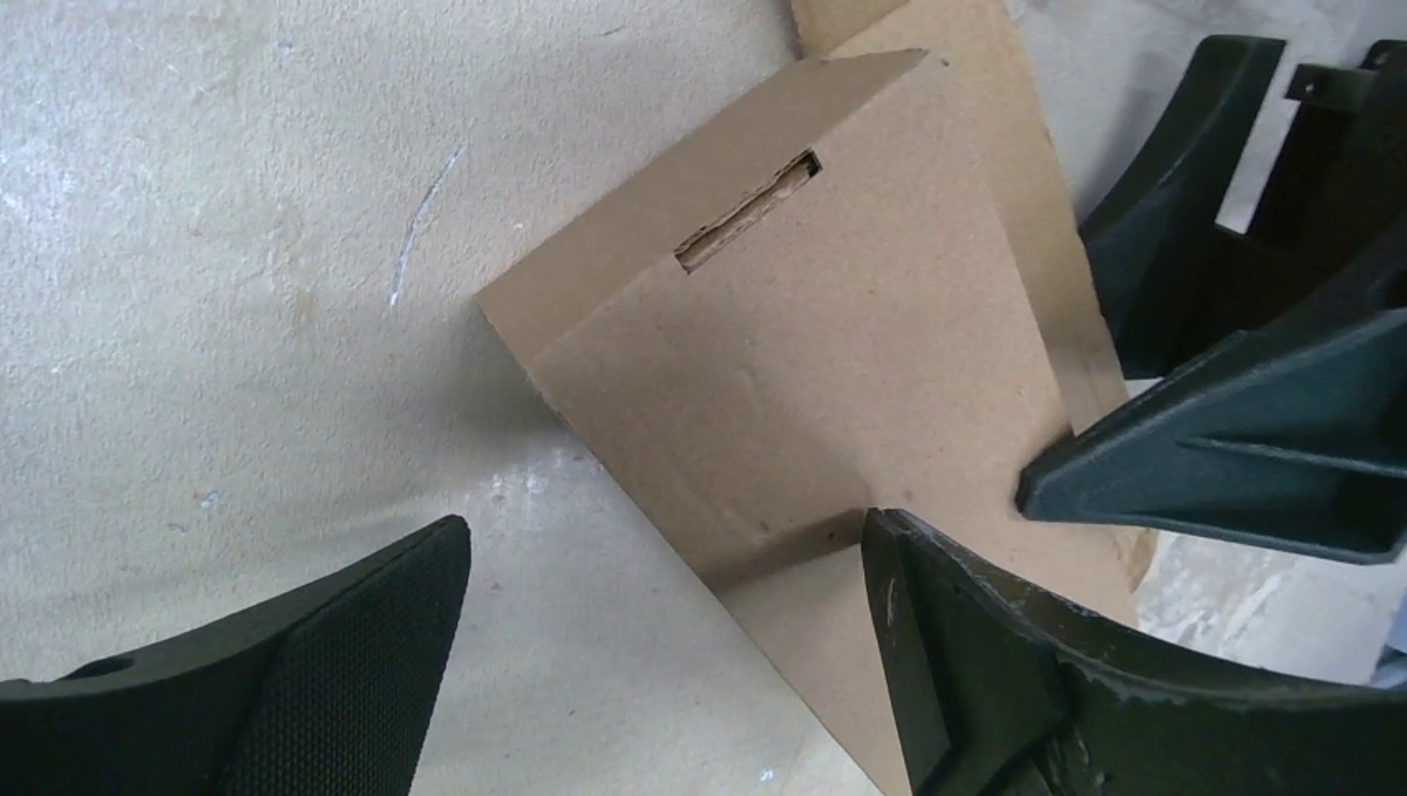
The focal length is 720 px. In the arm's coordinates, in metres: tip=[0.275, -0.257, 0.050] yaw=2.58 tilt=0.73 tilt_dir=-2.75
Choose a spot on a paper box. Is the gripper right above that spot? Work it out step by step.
Paper box: at (764, 324)
Going straight down, the gripper lands at: (677, 519)
Error right in the picture ≈ 0.011 m
Error up in the picture ≈ 0.042 m
Picture right, in the arm's axes = (cos(yaw), sin(yaw)) = (cos(2.58), sin(2.58)) = (-0.846, 0.533)
Picture up, in the arm's axes = (-sin(yaw), cos(yaw)) = (-0.533, -0.846)
Move = error right × picture right + error up × picture up = 0.011 × (-0.846, 0.533) + 0.042 × (-0.533, -0.846) = (-0.032, -0.030) m
Target = tip + move = (0.275, -0.257) + (-0.032, -0.030) = (0.243, -0.287) m
Length of the move = √((-0.032)² + (-0.030)²) = 0.044 m
Lined up (within 0.02 m)? 0.044 ≥ 0.02, so no
